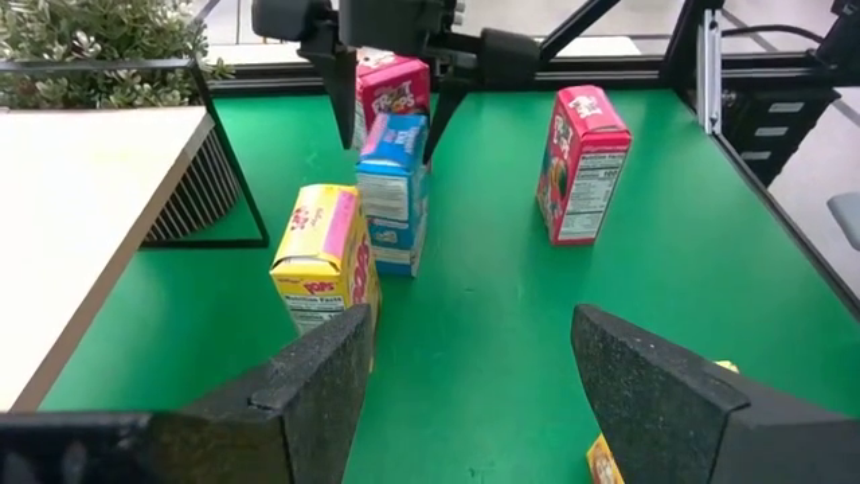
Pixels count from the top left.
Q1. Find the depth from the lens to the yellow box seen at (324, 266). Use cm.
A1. 23.9

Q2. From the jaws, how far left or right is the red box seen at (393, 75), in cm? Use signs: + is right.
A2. -4.8

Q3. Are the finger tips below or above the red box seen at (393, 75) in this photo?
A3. below

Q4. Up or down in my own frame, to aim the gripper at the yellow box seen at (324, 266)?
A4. down

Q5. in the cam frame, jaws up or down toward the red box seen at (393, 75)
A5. up

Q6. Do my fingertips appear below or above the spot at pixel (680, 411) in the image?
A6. above

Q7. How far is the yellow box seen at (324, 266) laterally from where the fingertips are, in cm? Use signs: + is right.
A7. -7.0

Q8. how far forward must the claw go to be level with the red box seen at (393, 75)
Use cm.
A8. 32.0

